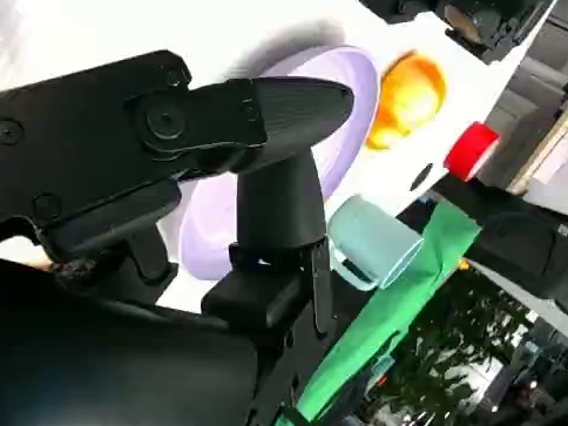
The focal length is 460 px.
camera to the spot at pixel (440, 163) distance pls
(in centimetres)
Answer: 80.6 centimeters
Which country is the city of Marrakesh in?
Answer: Morocco
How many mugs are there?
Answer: There is one mug.
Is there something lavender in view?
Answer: Yes, there is a lavender dish.
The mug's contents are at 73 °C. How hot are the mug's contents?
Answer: The mug's contents are at 73 °C.
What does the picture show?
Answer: A black robotic gripper reaches over a white table holding several colourful items, with a cluttered room in the background.
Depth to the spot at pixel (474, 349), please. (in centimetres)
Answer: 457.2 centimeters
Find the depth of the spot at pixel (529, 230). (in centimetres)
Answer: 147.8 centimeters
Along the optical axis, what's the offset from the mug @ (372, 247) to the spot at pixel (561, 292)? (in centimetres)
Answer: 90.2 centimeters
